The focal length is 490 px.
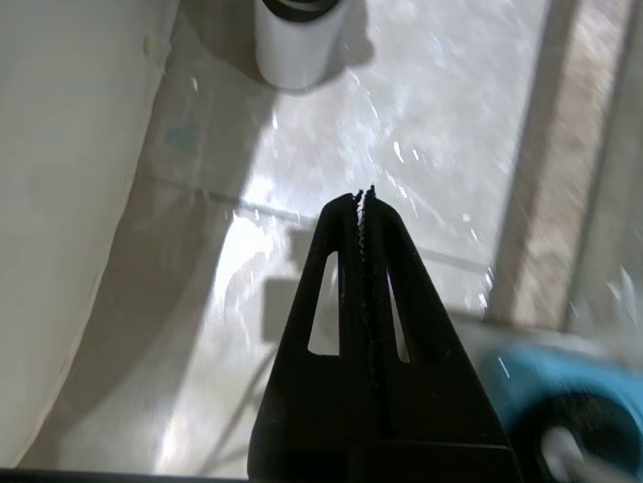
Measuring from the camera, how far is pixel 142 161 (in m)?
0.399

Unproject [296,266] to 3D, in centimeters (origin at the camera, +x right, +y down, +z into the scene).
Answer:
(-2.1, 2.0, 41.0)

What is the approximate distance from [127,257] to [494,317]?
0.996 ft

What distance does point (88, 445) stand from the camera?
382mm

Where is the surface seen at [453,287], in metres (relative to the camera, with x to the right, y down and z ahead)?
(0.108, 0.037, 0.403)

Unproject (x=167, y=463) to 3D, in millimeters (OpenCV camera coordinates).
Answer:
(-125, 179, 391)

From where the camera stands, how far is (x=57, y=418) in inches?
14.95

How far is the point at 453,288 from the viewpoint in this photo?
40.3cm

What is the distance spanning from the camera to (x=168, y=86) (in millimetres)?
403

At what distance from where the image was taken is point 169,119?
0.402 m

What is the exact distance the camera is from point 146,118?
397 millimetres

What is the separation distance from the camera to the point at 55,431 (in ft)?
1.245

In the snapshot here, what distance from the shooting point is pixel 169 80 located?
403 millimetres
